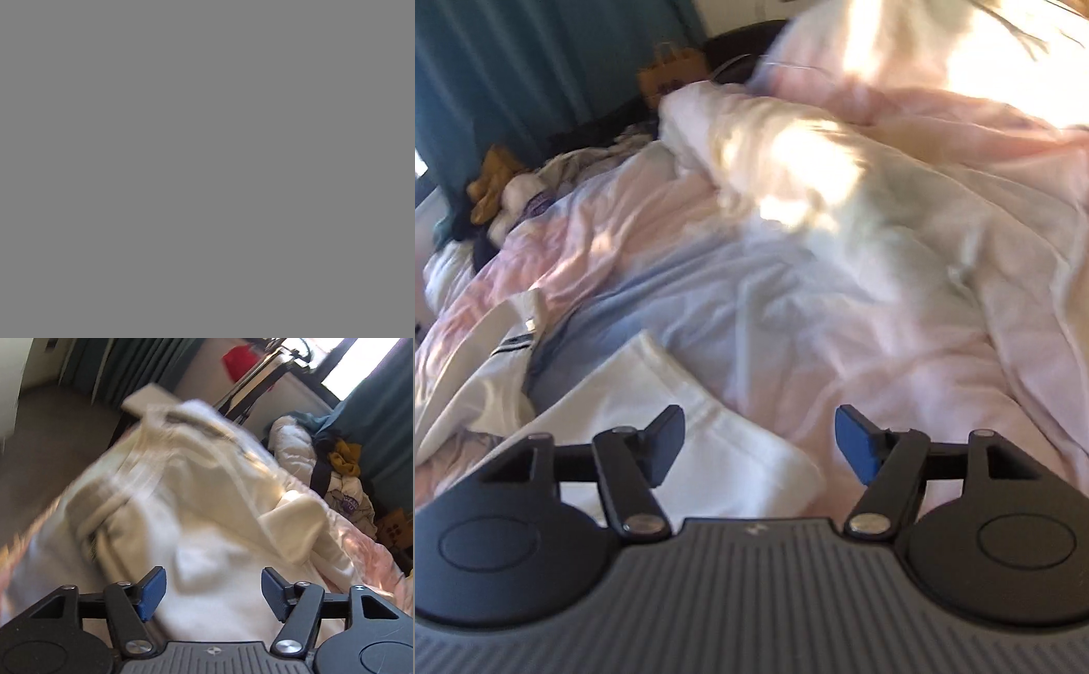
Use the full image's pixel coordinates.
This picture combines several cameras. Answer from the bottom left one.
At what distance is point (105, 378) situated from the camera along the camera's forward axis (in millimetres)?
1567

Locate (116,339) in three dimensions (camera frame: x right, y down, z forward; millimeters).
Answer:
(-640, -1153, 1413)

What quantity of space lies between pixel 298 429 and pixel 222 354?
71.9cm

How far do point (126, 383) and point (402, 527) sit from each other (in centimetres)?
227.0

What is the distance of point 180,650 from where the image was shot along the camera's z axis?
0.058 metres

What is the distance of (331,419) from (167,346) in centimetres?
116.1

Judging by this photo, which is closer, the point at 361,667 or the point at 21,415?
the point at 361,667

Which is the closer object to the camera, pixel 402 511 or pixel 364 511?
pixel 364 511

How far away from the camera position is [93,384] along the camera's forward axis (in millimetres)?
1579

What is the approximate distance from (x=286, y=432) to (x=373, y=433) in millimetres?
778

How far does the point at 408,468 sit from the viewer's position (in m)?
1.495

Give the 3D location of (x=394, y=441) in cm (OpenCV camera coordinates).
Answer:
(133.8, -47.6, 141.9)

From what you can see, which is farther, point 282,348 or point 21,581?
point 282,348

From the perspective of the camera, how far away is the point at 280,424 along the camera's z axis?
4.472 ft

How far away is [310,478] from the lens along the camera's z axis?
1.222 meters

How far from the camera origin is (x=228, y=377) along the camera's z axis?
1546 mm

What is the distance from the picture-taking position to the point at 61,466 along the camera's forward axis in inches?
44.30
